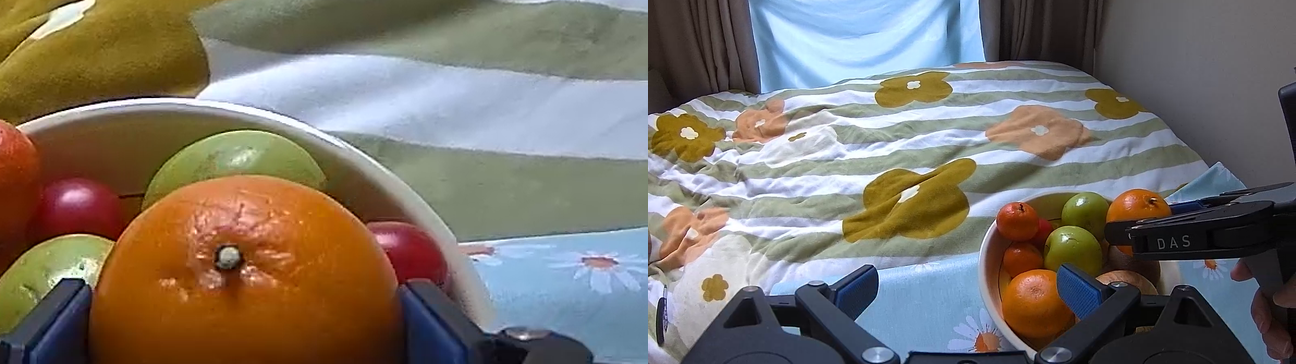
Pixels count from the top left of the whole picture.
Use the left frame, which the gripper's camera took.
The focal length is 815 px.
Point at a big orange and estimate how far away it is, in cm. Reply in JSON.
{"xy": [244, 327], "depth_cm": 11.6}
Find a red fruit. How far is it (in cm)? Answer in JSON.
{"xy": [79, 207], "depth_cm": 23.9}
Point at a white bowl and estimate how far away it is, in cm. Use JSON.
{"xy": [405, 198], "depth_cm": 22.3}
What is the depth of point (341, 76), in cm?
54.4
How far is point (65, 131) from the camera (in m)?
0.255
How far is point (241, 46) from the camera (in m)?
0.558
